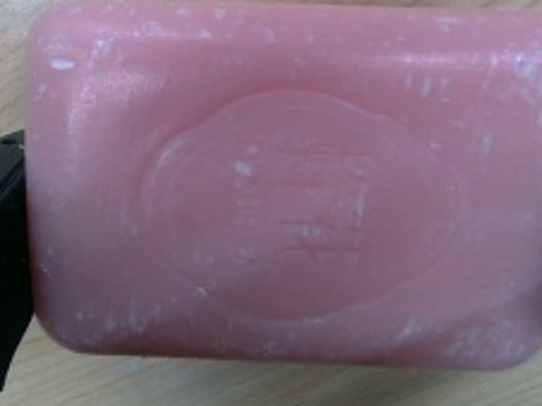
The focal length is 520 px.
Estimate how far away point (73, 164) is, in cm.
6.8
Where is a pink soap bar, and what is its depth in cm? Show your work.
Pixel: (303, 162)
Edges: (302, 360), (311, 7)
Size in the image = √((311 - 302)² + (360 - 7)²) = 353 px
Real size ≈ 4.8 cm
Distance = focal length · real size / size in the image = 520 · 4.8 / 353 = 7.1 cm
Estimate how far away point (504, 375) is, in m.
0.12
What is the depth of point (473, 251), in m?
0.07
